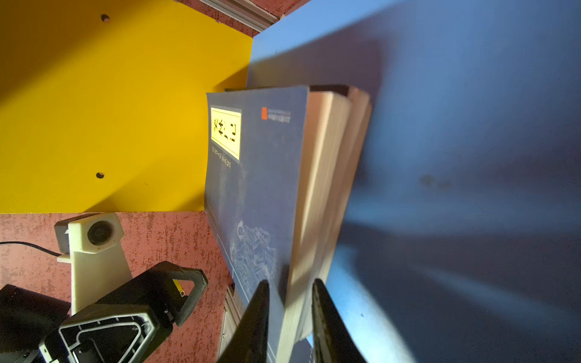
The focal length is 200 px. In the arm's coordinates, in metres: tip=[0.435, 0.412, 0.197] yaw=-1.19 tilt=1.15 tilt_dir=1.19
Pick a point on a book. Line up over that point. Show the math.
Book: at (287, 135)
Going straight down, the gripper lands at: (286, 292)
Error right in the image ≈ 0.017 m
Error up in the image ≈ 0.064 m
Image right, in the arm's axes = (cos(yaw), sin(yaw)) = (cos(-1.19), sin(-1.19)) = (0.372, -0.928)
Image up, in the arm's axes = (-sin(yaw), cos(yaw)) = (0.928, 0.372)
Move = error right · image right + error up · image up = 0.017 · (0.372, -0.928) + 0.064 · (0.928, 0.372) = (0.066, 0.008) m
Goal = tip + move = (0.435, 0.412) + (0.066, 0.008) = (0.501, 0.420) m
Length of the move = √(0.066² + 0.008²) = 0.066 m
Lined up before the move (within 0.02 m)? 0.066 ≥ 0.02, so no
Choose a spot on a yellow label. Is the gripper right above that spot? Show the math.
Yellow label: at (227, 120)
Going straight down, the gripper lands at: (286, 292)
Error right in the image ≈ -0.068 m
Error up in the image ≈ 0.107 m
Image right, in the arm's axes = (cos(yaw), sin(yaw)) = (cos(-1.19), sin(-1.19)) = (0.372, -0.928)
Image up, in the arm's axes = (-sin(yaw), cos(yaw)) = (0.928, 0.372)
Move = error right · image right + error up · image up = -0.068 · (0.372, -0.928) + 0.107 · (0.928, 0.372) = (0.074, 0.103) m
Goal = tip + move = (0.435, 0.412) + (0.074, 0.103) = (0.509, 0.515) m
Length of the move = √(0.074² + 0.103²) = 0.127 m
Lined up (within 0.02 m)? 0.127 ≥ 0.02, so no
